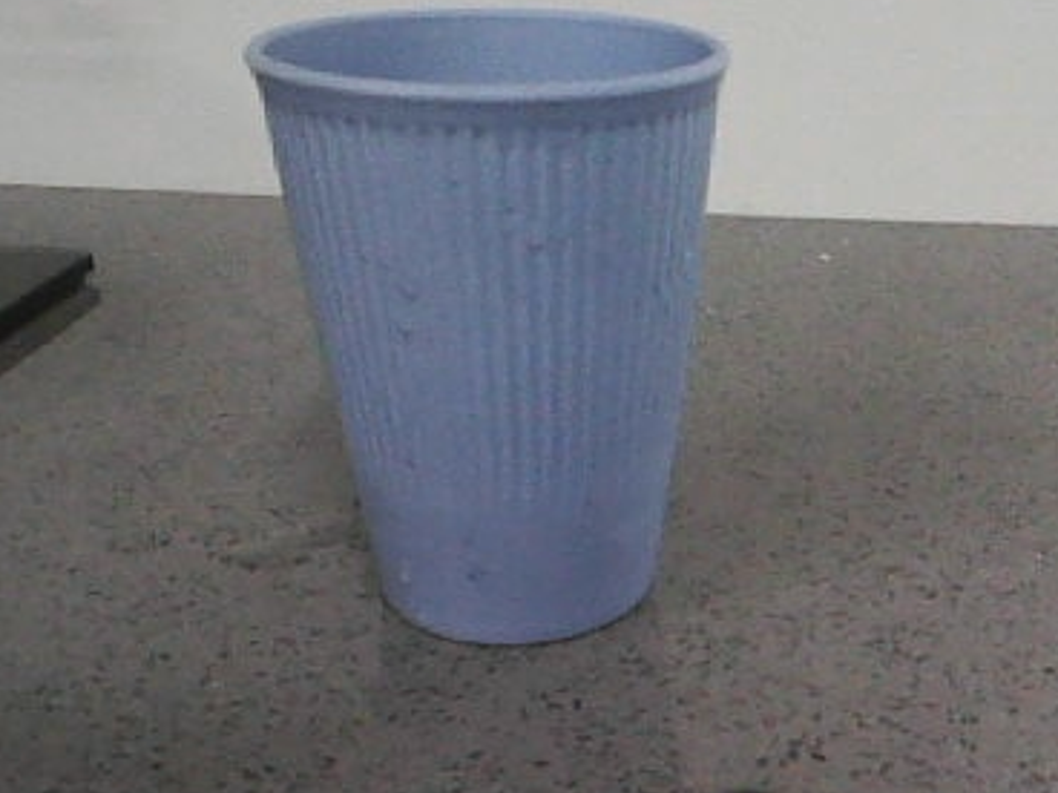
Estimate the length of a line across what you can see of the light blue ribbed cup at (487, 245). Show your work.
Actual size: about 12.4 cm
Edge pixels: (487, 12), (487, 642)
Size in pixels = 642 - 12 = 630 px
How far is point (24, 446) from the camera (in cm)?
34.7
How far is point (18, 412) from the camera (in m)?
0.37
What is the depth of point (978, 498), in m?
0.34
